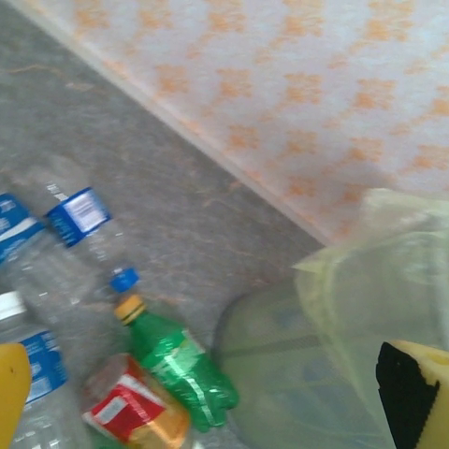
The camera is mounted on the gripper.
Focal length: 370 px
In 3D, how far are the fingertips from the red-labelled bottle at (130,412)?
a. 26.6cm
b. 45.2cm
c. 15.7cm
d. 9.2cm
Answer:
a.
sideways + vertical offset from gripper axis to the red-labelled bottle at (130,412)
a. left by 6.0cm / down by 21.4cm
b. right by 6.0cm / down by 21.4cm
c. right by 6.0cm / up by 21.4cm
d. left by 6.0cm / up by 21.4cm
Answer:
a.
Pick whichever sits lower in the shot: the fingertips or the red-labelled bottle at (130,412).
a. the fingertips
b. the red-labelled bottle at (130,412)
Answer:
b.
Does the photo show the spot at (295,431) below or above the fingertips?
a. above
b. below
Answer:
b.
